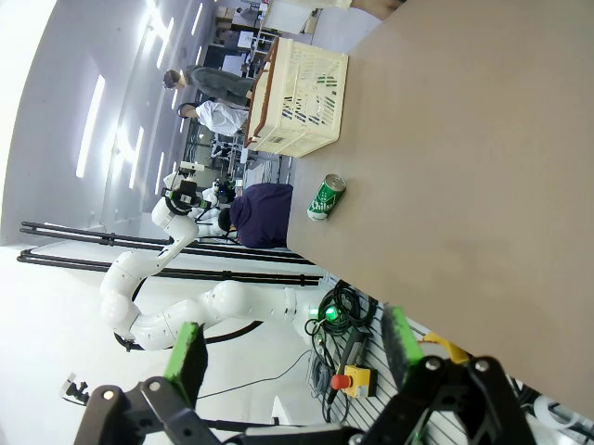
### Check whether the width of the can @ (325, 197) is under 27mm.
no

### distance from camera to the can @ (325, 197)? A rough figure will do.
786mm

